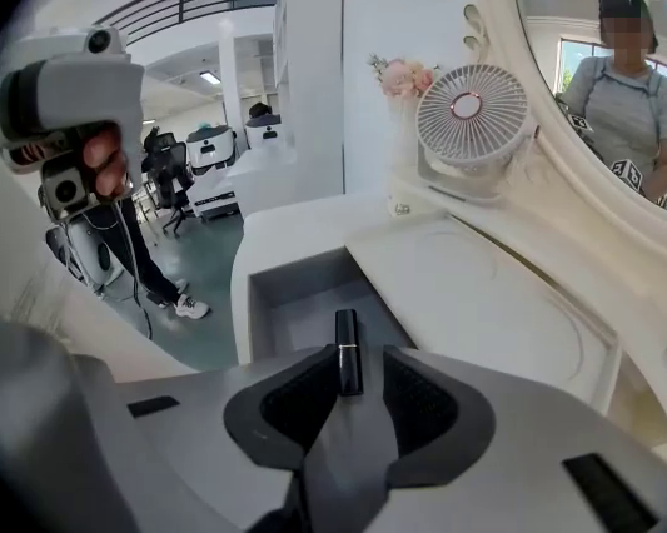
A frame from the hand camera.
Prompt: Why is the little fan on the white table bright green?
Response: It isn't green; it's white.

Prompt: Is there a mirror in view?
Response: Yes, at the upper right.

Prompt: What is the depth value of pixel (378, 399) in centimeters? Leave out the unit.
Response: 13.6

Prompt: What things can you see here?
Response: A black lipstick tube in an open drawer, a white vanity table, a small fan, pink flowers, a mirror, office chairs, black gripper jaws and a person holding a device.

